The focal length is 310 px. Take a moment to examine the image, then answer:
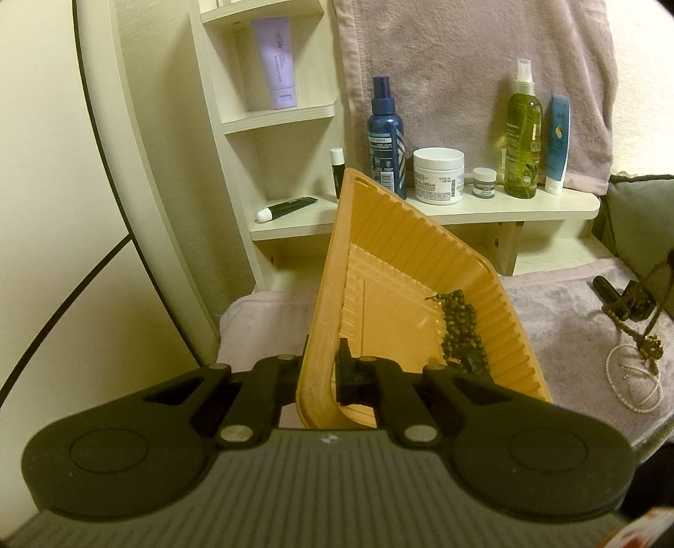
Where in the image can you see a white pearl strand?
(608,374)

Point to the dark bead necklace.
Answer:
(461, 332)

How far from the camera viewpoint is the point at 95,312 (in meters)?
0.330

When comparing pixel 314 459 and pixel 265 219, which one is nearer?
pixel 314 459

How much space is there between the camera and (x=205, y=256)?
494 mm

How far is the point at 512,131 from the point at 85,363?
1.998 feet

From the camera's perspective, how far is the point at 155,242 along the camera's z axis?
43.2 centimetres

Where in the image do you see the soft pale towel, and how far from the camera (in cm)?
(547, 329), 28.2 cm

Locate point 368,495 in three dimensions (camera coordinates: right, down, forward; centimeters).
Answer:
(0.7, 3.8, 4.2)

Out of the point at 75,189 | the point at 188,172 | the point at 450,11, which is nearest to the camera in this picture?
the point at 450,11

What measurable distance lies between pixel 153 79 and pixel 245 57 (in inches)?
5.56

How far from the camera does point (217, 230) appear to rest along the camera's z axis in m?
0.467

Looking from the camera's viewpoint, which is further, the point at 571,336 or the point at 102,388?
the point at 102,388

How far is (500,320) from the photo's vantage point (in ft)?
0.906

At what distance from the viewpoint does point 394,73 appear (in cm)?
31.3

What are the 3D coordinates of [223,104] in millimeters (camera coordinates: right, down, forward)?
(-112, -174, 287)

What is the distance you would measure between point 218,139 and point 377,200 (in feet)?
0.579

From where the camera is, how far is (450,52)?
0.288 metres

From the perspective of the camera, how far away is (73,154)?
28.3 cm

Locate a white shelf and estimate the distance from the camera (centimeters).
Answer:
[484,210], 33.0 centimeters

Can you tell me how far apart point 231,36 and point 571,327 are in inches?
20.52
